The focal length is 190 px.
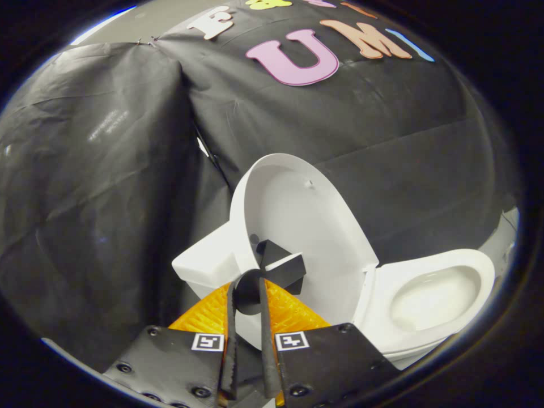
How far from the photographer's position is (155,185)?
1.311ft

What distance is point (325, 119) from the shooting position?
1.817 feet

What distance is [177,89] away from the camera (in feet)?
1.652

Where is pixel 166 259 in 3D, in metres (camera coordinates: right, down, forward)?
(-0.260, 0.159, 0.390)

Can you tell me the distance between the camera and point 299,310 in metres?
0.092

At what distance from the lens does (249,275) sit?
0.131 metres

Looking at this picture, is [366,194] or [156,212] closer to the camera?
[156,212]

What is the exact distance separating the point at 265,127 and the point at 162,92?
407mm

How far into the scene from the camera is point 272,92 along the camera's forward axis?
0.555 m

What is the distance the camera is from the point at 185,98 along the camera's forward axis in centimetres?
55.2

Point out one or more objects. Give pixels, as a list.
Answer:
- open bowl (429,297)
- black handle (285,267)
- white tank (204,264)
- white toilet lid (307,226)

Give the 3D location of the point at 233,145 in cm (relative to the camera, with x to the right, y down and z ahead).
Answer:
(-13.9, -25.1, 64.7)

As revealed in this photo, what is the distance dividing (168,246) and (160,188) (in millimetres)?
174

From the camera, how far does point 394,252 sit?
637mm

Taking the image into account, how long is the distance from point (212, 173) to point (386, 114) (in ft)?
2.237

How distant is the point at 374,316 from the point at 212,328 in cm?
40.9

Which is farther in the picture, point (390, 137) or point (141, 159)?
point (390, 137)
